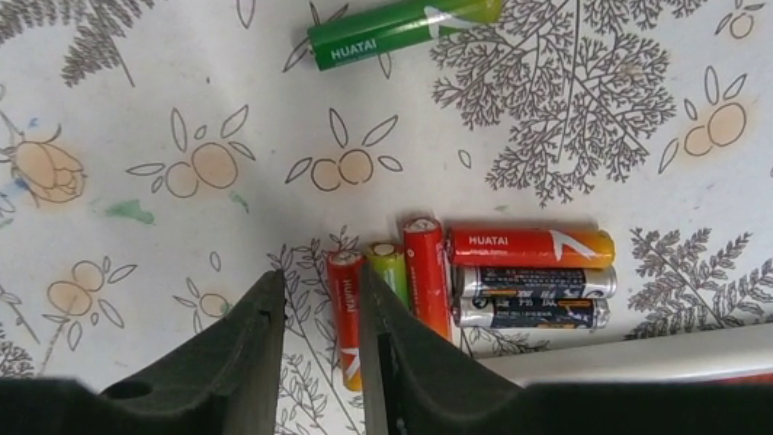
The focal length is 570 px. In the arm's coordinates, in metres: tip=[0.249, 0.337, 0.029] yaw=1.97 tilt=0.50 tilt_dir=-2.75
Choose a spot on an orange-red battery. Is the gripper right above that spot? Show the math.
Orange-red battery: at (343, 264)
Where the gripper would land: (320, 266)
Error right in the picture ≈ 0.007 m
Error up in the picture ≈ 0.003 m
Picture right, in the arm's axes = (cos(yaw), sin(yaw)) = (cos(1.97), sin(1.97)) = (-0.389, 0.921)
Picture up, in the arm's axes = (-sin(yaw), cos(yaw)) = (-0.921, -0.389)
Move = error right × picture right + error up × picture up = 0.007 × (-0.389, 0.921) + 0.003 × (-0.921, -0.389) = (-0.005, 0.005) m
Goal = tip + move = (0.249, 0.337) + (-0.005, 0.005) = (0.244, 0.342) m
Distance to move = √((-0.005)² + 0.005²) = 0.007 m
Lined up (within 0.02 m)? 0.007 < 0.02, so yes
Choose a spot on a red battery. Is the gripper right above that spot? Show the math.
Red battery: at (423, 234)
Where the gripper would land: (320, 266)
Error right in the picture ≈ 0.027 m
Error up in the picture ≈ 0.012 m
Picture right, in the arm's axes = (cos(yaw), sin(yaw)) = (cos(1.97), sin(1.97)) = (-0.389, 0.921)
Picture up, in the arm's axes = (-sin(yaw), cos(yaw)) = (-0.921, -0.389)
Move = error right × picture right + error up × picture up = 0.027 × (-0.389, 0.921) + 0.012 × (-0.921, -0.389) = (-0.022, 0.020) m
Goal = tip + move = (0.249, 0.337) + (-0.022, 0.020) = (0.227, 0.357) m
Distance to move = √((-0.022)² + 0.020²) = 0.030 m
Lined up (within 0.02 m)? 0.030 ≥ 0.02, so no
